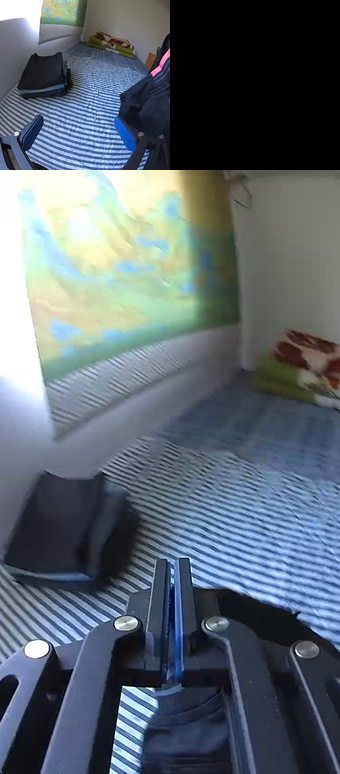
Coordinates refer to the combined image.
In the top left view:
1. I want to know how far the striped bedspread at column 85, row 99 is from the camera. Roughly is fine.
around 47 cm
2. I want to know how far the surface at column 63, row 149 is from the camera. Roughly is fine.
around 25 cm
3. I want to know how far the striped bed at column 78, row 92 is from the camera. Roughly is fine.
around 50 cm
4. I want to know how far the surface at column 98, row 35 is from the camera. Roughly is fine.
around 143 cm
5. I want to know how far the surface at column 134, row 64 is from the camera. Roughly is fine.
around 122 cm
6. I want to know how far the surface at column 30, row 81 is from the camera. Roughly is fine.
around 39 cm
